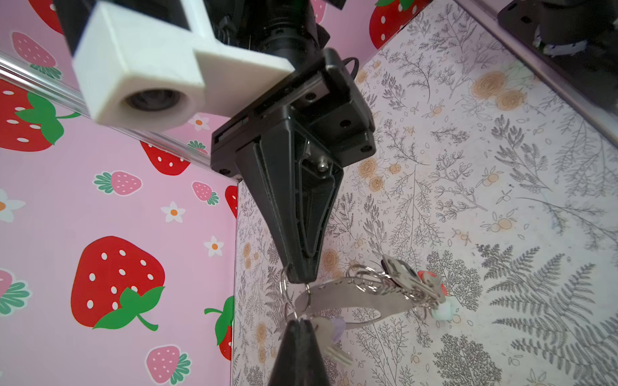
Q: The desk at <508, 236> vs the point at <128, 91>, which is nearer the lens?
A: Of the two, the desk at <508, 236> and the point at <128, 91>, the one nearest the camera is the point at <128, 91>.
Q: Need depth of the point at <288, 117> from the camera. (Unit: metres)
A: From the lens, the point at <288, 117> is about 0.118 metres away.
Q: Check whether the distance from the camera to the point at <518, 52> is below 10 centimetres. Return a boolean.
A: false
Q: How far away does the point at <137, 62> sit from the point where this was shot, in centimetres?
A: The point at <137, 62> lies at roughly 6.4 centimetres from the camera.
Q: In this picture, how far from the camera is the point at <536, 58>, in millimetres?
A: Looking through the camera, the point at <536, 58> is about 311 millimetres away.
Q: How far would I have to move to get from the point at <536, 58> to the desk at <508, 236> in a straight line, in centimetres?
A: The desk at <508, 236> lies at a distance from the point at <536, 58> of about 22.4 centimetres.
